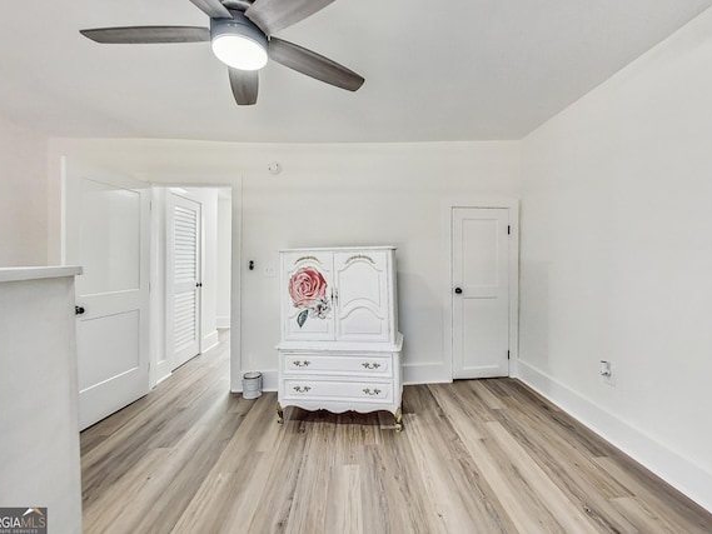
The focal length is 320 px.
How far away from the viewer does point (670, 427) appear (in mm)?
1663

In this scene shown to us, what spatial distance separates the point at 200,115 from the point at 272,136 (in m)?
0.59

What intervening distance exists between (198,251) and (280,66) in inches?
107

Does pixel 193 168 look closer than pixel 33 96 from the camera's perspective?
No

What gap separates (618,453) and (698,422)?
54 centimetres

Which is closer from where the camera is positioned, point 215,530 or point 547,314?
point 215,530

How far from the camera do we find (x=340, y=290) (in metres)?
2.37

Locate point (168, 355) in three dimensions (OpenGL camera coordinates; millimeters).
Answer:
(-1956, -929, -3387)

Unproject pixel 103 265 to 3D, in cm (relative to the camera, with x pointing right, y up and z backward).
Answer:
(-195, 1, -252)

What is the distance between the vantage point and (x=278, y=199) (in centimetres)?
303

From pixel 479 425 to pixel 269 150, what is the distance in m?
2.94

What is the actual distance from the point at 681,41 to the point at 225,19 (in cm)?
221

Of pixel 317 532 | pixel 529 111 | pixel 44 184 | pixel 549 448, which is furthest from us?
pixel 44 184

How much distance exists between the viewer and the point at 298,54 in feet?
4.66

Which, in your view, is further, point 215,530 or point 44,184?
point 44,184

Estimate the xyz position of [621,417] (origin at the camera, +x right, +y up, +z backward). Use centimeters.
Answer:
(170, -96, -195)

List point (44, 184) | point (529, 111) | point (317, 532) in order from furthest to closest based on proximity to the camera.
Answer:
point (44, 184) → point (529, 111) → point (317, 532)

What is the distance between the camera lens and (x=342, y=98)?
221 cm

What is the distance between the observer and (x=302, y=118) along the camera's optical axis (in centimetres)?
252

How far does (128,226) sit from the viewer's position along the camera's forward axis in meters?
2.73

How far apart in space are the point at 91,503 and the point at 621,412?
10.1 feet

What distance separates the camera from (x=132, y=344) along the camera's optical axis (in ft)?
9.20

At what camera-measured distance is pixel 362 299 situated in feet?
7.71
